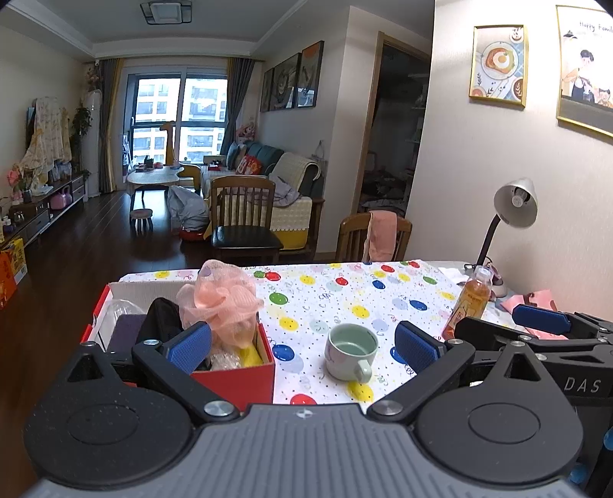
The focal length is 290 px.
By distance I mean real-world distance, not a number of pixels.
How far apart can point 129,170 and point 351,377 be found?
510.3 centimetres

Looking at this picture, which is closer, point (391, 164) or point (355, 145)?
point (355, 145)

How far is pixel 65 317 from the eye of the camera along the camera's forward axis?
4.293 feet

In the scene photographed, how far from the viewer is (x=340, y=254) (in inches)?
51.40

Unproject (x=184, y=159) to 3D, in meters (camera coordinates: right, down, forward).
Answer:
(-2.066, -1.677, 4.501)

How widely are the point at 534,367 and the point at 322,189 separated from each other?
7.596 feet

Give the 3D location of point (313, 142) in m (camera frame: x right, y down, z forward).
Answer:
(0.088, -1.018, 2.438)

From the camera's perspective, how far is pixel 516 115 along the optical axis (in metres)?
0.766

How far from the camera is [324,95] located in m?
2.176

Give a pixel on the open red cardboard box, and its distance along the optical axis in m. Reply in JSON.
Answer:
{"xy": [236, 381], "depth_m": 0.327}

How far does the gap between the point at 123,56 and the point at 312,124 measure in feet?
11.048

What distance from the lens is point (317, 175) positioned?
2.220m

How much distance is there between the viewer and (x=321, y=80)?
220.5 cm

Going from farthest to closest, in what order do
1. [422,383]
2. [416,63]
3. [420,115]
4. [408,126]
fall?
[408,126]
[420,115]
[416,63]
[422,383]

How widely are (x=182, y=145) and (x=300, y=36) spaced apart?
282.1 centimetres

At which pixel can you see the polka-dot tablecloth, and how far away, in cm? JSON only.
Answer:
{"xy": [345, 291], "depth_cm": 72.1}

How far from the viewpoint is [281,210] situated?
81.12 inches

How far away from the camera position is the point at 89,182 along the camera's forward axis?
134.41 inches

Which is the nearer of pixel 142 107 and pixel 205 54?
pixel 205 54
